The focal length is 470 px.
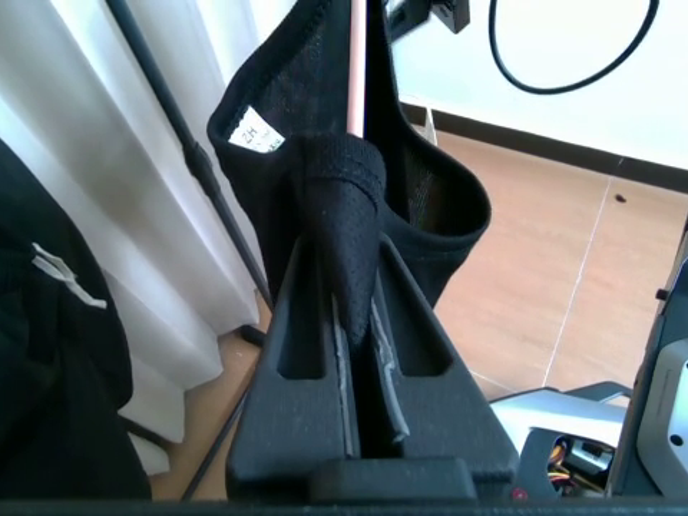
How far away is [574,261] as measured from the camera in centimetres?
142.5

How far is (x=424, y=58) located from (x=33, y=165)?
4.100 feet

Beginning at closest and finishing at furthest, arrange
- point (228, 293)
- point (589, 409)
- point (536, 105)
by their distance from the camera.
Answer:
point (589, 409) → point (228, 293) → point (536, 105)

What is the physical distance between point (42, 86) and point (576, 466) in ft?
3.992

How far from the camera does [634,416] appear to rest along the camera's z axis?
1.236 feet

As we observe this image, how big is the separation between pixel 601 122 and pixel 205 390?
141.2 cm

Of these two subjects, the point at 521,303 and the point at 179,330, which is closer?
the point at 179,330

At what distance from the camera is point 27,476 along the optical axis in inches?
15.09

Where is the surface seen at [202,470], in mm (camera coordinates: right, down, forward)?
(-369, 555, 1186)

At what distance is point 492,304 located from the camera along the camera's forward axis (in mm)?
1376

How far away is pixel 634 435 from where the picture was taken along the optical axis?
36.9cm

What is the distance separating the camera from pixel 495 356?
1.292 m

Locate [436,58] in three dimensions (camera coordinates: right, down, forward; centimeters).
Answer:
(29.3, -64.3, 152.2)

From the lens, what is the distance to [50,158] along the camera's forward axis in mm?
678

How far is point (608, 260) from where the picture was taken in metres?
1.414

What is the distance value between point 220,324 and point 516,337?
825 millimetres

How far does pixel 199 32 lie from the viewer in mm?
800

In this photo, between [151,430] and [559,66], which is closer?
[151,430]

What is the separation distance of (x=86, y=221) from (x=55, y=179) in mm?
93

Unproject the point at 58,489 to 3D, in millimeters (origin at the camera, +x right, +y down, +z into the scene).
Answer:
(-261, 212, 403)

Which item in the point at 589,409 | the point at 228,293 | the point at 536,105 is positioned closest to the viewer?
the point at 589,409

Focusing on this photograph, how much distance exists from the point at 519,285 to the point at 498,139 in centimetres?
56.0

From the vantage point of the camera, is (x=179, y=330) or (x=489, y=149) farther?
(x=489, y=149)
